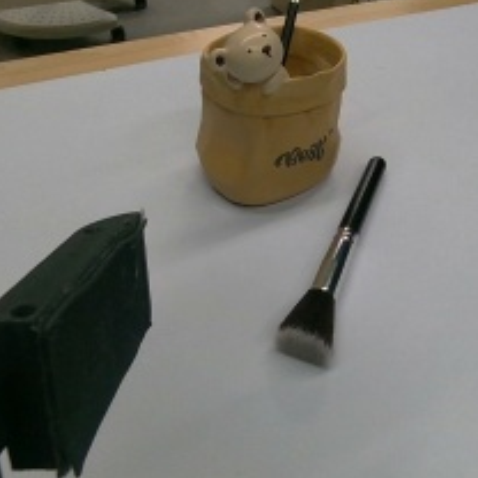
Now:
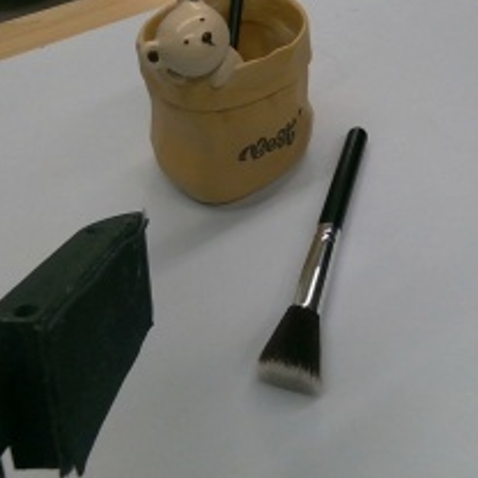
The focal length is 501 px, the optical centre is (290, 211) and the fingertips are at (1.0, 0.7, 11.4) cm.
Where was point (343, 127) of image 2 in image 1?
[365, 156]
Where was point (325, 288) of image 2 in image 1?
[340, 281]
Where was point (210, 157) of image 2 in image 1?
[250, 159]
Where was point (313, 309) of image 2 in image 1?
[330, 293]
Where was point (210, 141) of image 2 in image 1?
[253, 144]
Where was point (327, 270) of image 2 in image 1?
[343, 266]
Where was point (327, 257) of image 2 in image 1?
[345, 256]
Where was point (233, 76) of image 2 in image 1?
[281, 88]
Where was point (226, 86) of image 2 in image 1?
[274, 95]
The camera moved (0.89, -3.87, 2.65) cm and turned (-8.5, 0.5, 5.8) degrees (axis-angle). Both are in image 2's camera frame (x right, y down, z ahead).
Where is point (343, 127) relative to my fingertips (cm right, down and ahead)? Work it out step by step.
Match in image 1: (365, 156)
Lens distortion: small
Corrected for the turn = (365, 156) rotated by (8.5, -0.5, -5.8) degrees = (353, 72)
Disparity in y = 72 - 127 = -55 px
Pixels from centre = 72 - 211 = -139 px
Depth = (focal length × move down - pixels from centre × move ahead) / disparity = (501 × (-3.87) - (-139) × 2.65) / (-55) = (-1938.87 - (-368.35)) / (-55) = -1570.52 / (-55) = 28.6 cm
Right of the camera = (x - centre x) × depth / focal length = (343 - 290) × 28.6 / 501 = 3.0 cm
Down from the camera = (y - centre y) × depth / focal length = (127 - 211) × 28.6 / 501 = -4.8 cm
From the fingertips = (right, down, depth) - fingertips = (3.0, -4.8, 28.6) - (1.0, 0.7, 11.4) = (2.0, -5.5, 17.2) cm
Would the fingertips close on that exact spot? no
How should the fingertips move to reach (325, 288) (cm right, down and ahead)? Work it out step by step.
Match in image 1: (340, 281)
Lens distortion: small
Corrected for the turn = (340, 281) rotated by (8.5, -0.5, -5.8) degrees = (338, 201)
Disparity in y = 201 - 288 = -87 px
Pixels from centre = 201 - 211 = -10 px
Depth = (focal length × move down - pixels from centre × move ahead) / disparity = (501 × (-3.87) - (-10) × 2.65) / (-87) = (-1938.87 - (-26.5)) / (-87) = -1912.37 / (-87) = 22.0 cm
Right of the camera = (x - centre x) × depth / focal length = (325 - 290) × 22.0 / 501 = 1.5 cm
Down from the camera = (y - centre y) × depth / focal length = (288 - 211) × 22.0 / 501 = 3.4 cm
From the fingertips = (right, down, depth) - fingertips = (1.5, 3.4, 22.0) - (1.0, 0.7, 11.4) = (0.5, 2.7, 10.6) cm
Would the fingertips close on that exact spot? no
